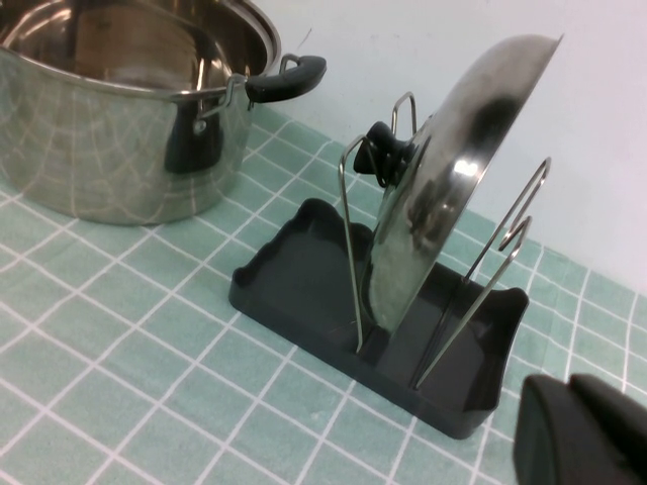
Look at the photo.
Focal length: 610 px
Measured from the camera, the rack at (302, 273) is 49.9 cm away.
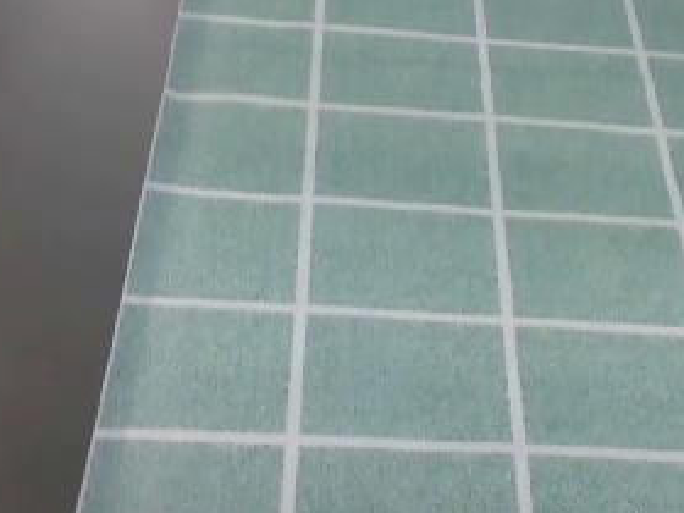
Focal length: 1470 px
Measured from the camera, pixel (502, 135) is 40.9 cm away.
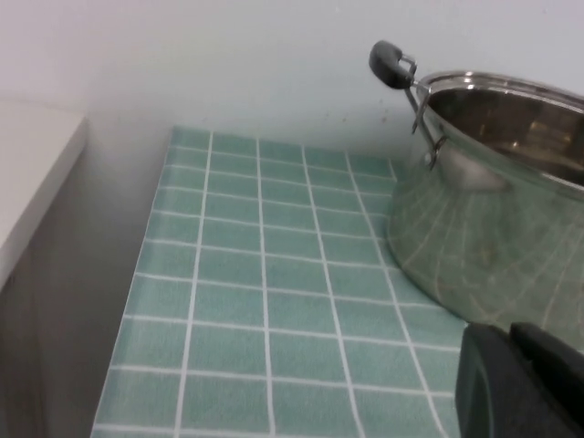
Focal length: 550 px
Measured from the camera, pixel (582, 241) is 33.1 cm away.
